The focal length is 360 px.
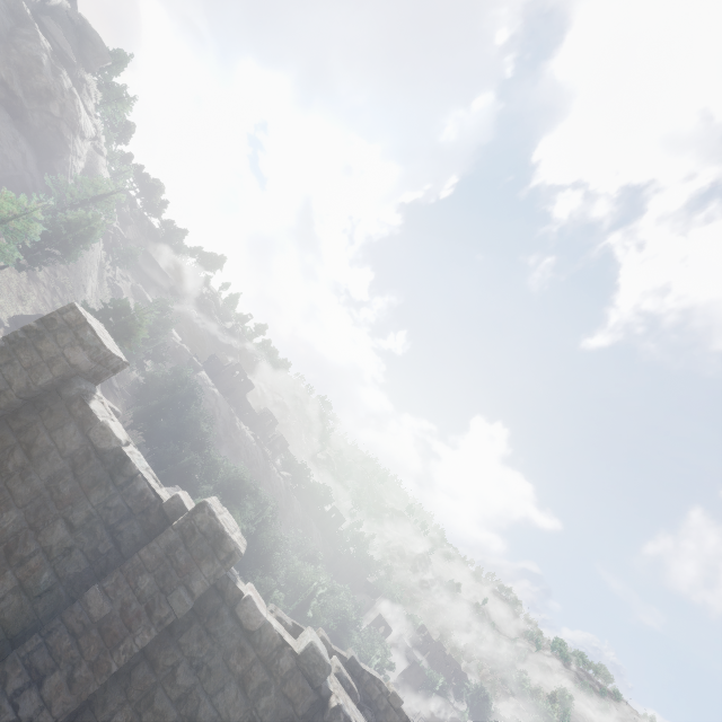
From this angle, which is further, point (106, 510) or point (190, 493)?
point (190, 493)

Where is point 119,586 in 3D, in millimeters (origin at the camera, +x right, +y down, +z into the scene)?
(-4145, 3855, 6184)

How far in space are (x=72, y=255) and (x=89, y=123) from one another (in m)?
31.5

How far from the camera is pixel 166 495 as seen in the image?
755cm

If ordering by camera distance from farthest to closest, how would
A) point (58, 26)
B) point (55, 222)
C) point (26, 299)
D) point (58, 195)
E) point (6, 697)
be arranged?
1. point (58, 26)
2. point (58, 195)
3. point (26, 299)
4. point (55, 222)
5. point (6, 697)

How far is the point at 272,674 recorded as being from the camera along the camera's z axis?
21.6ft

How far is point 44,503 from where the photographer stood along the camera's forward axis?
21.9 ft

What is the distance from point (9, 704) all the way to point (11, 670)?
436mm

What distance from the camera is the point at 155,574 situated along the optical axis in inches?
249

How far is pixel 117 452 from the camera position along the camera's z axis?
7176mm

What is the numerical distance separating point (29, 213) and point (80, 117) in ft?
113

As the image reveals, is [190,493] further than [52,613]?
Yes

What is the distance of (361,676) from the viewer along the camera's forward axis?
580 inches

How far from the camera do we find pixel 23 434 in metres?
6.95

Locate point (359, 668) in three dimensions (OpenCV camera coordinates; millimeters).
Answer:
(-69, 12534, 14719)

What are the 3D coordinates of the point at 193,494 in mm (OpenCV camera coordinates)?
(-18084, 14431, 38969)

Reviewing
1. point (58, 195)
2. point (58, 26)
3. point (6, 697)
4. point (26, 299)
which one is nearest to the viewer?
point (6, 697)

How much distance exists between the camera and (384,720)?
1445cm

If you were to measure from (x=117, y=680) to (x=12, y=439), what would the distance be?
4.73m

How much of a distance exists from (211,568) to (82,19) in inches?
3422

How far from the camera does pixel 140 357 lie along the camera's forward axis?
49500 millimetres

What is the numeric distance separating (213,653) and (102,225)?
39208 mm

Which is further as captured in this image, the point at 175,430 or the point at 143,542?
the point at 175,430
